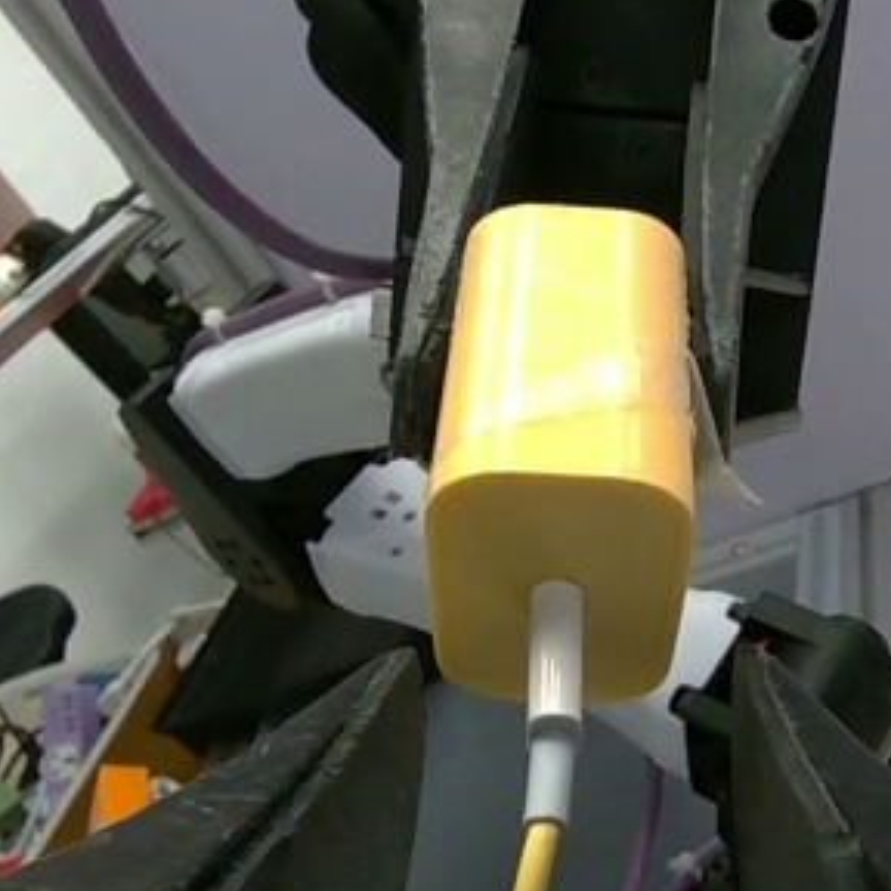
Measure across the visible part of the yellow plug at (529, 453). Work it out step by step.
Real span: about 2.5 cm
Edge pixels: (437, 453), (691, 453)
Apparent span = 691 - 437 = 254 px
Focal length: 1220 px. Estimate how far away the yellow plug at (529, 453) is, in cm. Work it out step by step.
Distance = focal length * real span / apparent span = 1220 * 2.5 / 254 = 12.0 cm
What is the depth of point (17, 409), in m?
2.452
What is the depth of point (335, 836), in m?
0.104
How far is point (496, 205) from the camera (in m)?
0.171
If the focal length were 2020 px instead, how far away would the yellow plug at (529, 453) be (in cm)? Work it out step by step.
Distance = focal length * real span / apparent span = 2020 * 2.5 / 254 = 19.9 cm
